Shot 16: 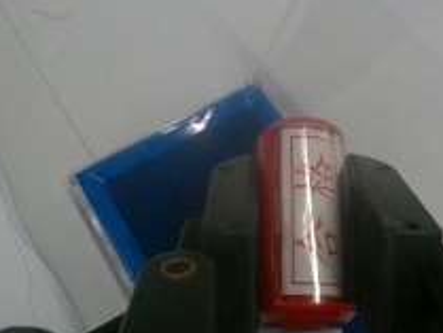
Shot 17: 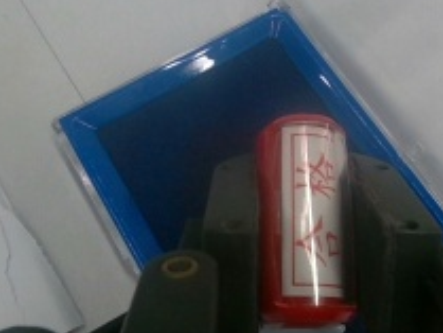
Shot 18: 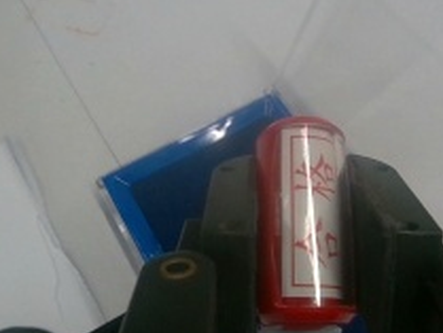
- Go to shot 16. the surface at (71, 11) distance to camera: 23.8 centimeters
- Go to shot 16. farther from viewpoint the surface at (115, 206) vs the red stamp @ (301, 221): the surface at (115, 206)
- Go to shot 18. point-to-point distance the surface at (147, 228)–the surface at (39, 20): 14.7 centimeters
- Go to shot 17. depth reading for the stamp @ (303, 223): 8.7 centimeters
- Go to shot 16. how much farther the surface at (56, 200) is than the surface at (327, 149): 9.9 centimeters
